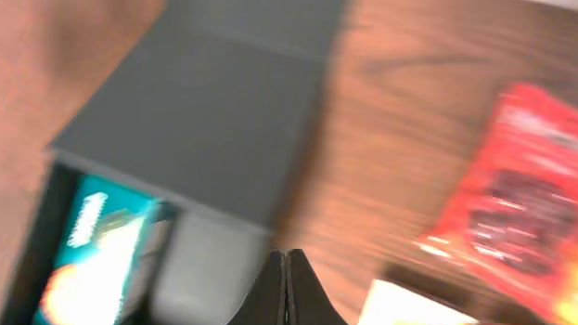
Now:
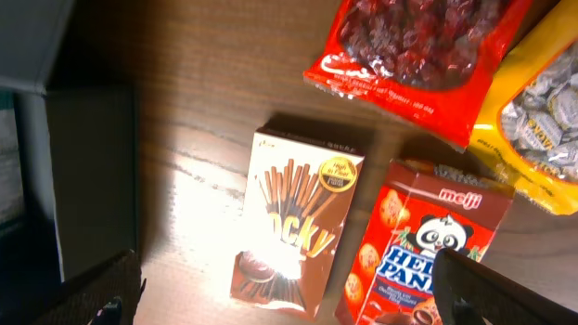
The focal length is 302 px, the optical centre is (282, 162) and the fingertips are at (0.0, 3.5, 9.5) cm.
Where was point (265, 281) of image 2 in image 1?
out of view
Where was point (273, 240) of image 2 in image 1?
out of view
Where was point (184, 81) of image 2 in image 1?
[324, 226]
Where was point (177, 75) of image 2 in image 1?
[319, 221]
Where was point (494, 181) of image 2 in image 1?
out of view
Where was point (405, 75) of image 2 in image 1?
[505, 257]
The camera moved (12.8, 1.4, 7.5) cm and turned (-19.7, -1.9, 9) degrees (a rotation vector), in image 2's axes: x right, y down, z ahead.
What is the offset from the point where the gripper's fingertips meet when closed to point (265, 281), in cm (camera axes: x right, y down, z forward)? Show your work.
Match in image 1: out of view, so can't triangulate
Depth: about 24.3 cm
Right of the camera = (x - centre x) * depth / focal length = (265 - 282) * 24.3 / 302 = -1.4 cm
Down from the camera = (y - centre y) * depth / focal length = (281 - 162) * 24.3 / 302 = 9.6 cm
From the fingertips = (right, down, depth) - fingertips = (-1.4, 9.6, 24.3) - (0.0, 3.5, 9.5) = (-1.4, 6.1, 14.8) cm
Is that point where the fingertips would close? no
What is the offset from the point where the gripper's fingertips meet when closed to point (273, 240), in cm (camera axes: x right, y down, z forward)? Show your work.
Match in image 1: out of view, so can't triangulate
Depth: about 22.9 cm
Right of the camera = (x - centre x) * depth / focal length = (273 - 282) * 22.9 / 302 = -0.7 cm
Down from the camera = (y - centre y) * depth / focal length = (240 - 162) * 22.9 / 302 = 5.9 cm
From the fingertips = (right, down, depth) - fingertips = (-0.7, 5.9, 22.9) - (0.0, 3.5, 9.5) = (-0.7, 2.4, 13.4) cm
Is that point where the fingertips would close? no
